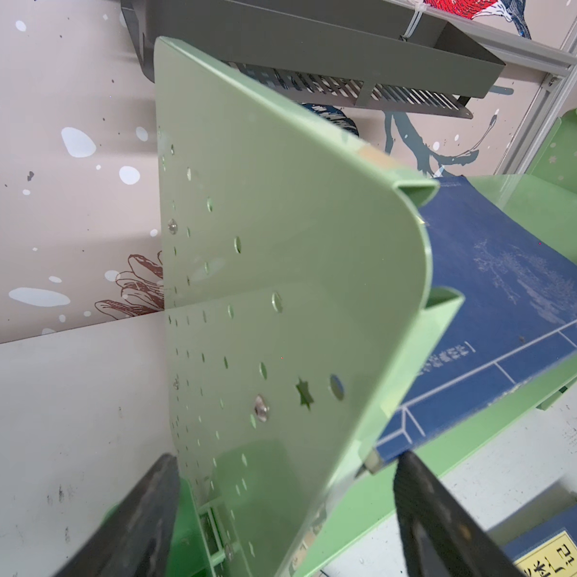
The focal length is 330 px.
To bring the fingertips to the cartoon book near <538, 311>, the gripper must move 12.0 centimeters right, 0.8 centimeters up and 6.7 centimeters forward.
Aiming the tool tip at the yellow label near <558, 559> without moving forward requires 27.5 centimeters right and 29.1 centimeters down.
The distance from the camera to the yellow label near <558, 559> is 32.5 centimeters.
